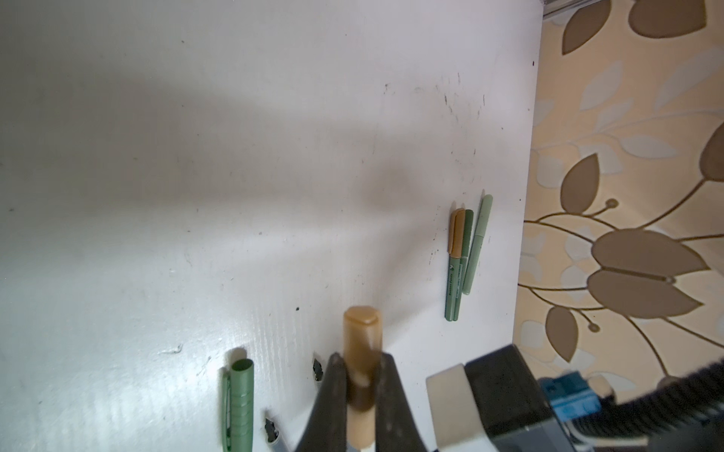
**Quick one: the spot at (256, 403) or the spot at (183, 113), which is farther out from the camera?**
the spot at (256, 403)

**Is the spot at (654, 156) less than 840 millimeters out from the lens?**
yes

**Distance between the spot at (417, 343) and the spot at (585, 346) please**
465 millimeters

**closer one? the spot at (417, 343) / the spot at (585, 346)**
the spot at (417, 343)

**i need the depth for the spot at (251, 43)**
143 millimeters

